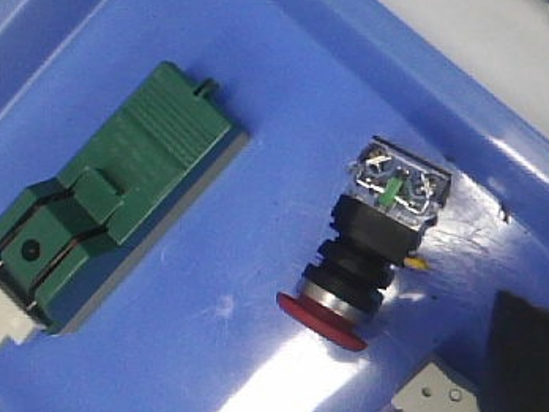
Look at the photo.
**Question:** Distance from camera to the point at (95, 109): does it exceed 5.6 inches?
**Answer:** Yes

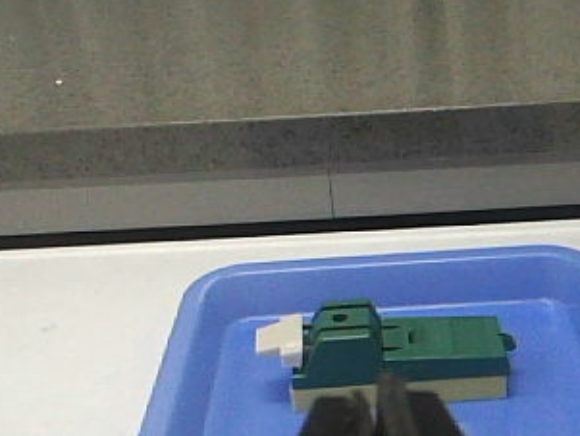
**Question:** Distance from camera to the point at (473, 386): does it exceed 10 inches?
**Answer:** Yes

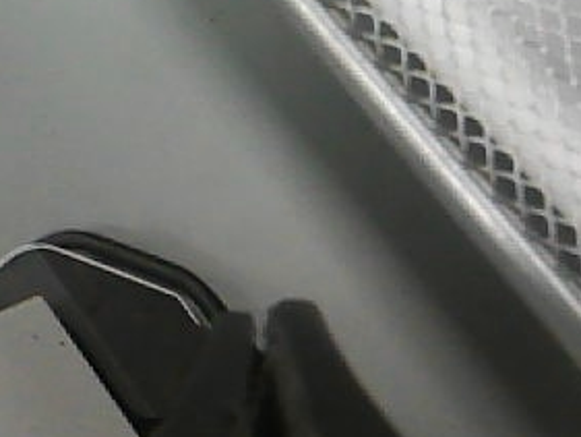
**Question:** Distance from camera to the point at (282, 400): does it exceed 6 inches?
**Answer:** No

